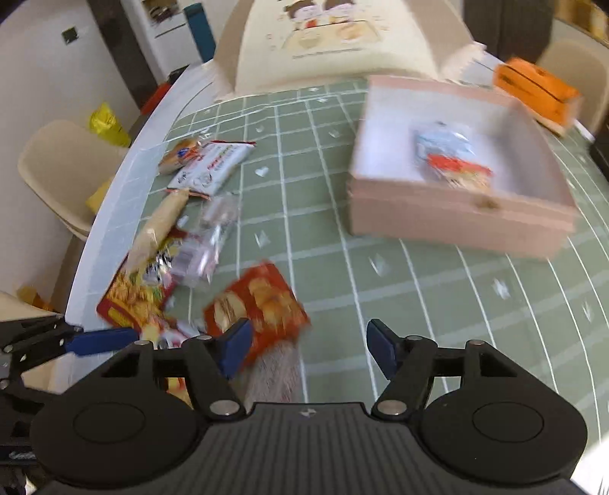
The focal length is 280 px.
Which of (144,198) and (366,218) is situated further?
(144,198)

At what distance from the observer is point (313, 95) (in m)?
0.408

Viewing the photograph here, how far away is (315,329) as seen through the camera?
209mm

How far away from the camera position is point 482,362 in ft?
0.243

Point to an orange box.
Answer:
(533, 91)

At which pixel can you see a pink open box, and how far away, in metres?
(457,213), 0.191 metres

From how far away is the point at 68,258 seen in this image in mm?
1444

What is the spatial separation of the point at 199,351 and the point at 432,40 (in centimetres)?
61.8

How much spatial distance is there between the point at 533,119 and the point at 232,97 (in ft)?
1.568

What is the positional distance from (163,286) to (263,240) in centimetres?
10.5

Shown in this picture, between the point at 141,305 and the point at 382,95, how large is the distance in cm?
35.4

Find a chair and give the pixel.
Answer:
(65, 168)

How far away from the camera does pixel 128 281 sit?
0.241 meters

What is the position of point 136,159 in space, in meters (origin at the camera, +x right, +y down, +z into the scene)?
(-0.302, -0.170, 0.415)

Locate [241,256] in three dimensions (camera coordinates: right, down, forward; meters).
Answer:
(-0.061, 0.000, 0.257)

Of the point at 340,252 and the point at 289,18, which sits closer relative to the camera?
the point at 340,252

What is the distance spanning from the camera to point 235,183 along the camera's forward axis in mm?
315

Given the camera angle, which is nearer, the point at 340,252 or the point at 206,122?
the point at 340,252

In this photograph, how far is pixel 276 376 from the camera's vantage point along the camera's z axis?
0.193m

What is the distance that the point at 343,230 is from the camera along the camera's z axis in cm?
25.3
